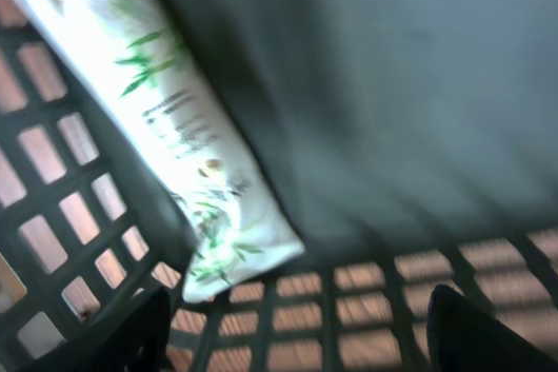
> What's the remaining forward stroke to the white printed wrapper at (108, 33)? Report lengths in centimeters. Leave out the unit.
7.3
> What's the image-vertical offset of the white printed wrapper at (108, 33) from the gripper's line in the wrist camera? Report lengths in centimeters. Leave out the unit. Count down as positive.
-6.7
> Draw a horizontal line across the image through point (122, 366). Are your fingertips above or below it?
above
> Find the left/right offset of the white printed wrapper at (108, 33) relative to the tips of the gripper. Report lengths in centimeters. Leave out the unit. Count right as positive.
-7.1
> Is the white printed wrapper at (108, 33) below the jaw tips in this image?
no
